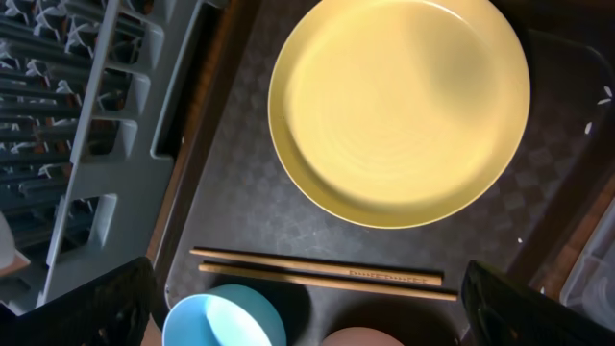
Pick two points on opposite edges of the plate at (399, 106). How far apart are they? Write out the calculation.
Real size ≈ 18.7 cm
Edges: (268, 114), (528, 114)
Size in the image = 528 − 268 = 260 px
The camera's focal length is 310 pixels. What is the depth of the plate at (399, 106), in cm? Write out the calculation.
Depth = focal length × real size / size in the image = 310 × 18.7 / 260 = 22.3 cm
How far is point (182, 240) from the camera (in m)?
0.329
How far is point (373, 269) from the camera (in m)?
0.265
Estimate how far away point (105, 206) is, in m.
0.278
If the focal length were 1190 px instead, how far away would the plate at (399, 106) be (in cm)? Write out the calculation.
Depth = focal length × real size / size in the image = 1190 × 18.7 / 260 = 85.6 cm
